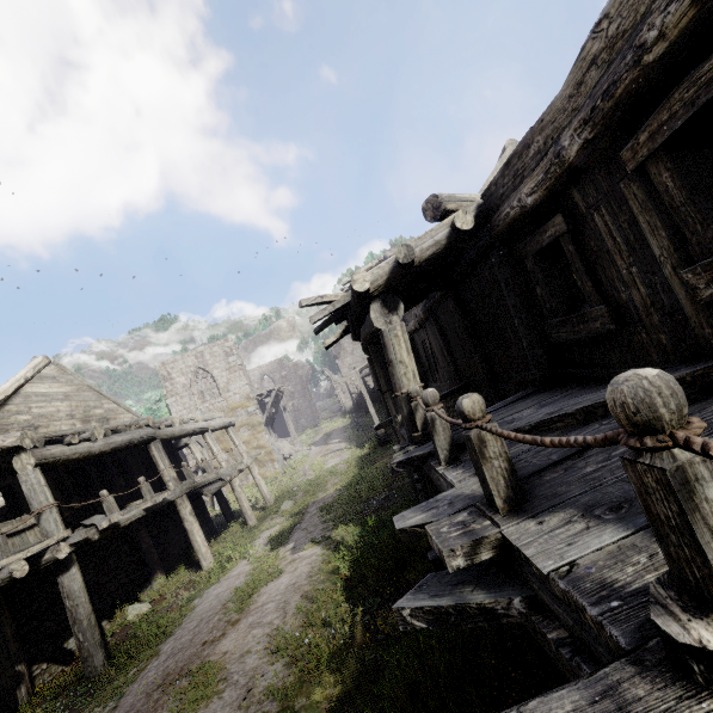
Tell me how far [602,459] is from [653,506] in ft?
5.31

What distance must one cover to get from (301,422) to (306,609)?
4728 centimetres

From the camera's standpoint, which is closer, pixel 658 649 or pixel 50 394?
pixel 658 649

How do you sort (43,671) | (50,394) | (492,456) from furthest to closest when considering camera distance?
(50,394), (43,671), (492,456)

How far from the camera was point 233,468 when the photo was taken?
1717 centimetres

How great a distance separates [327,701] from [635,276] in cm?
560

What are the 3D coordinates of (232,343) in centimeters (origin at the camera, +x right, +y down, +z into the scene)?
(-983, -106, 3001)

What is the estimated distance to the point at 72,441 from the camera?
33.7 feet

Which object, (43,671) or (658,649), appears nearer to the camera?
(658,649)

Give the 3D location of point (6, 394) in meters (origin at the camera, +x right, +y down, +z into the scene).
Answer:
(-10.68, 1.16, 11.54)

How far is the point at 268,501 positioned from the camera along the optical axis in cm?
1927

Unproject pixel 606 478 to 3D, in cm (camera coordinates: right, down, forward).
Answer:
(149, 73, 231)

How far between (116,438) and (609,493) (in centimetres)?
1298

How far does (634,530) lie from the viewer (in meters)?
1.75

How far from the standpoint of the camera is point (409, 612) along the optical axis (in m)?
2.50

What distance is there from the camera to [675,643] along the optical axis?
3.47 ft

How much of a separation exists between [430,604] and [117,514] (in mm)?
9483

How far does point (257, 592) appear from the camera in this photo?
8183 millimetres

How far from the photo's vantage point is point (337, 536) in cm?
981

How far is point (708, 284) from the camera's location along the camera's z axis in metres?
2.86

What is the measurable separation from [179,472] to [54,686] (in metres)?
9.32

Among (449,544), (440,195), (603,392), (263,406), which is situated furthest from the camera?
(263,406)

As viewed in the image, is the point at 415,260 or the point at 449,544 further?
the point at 415,260
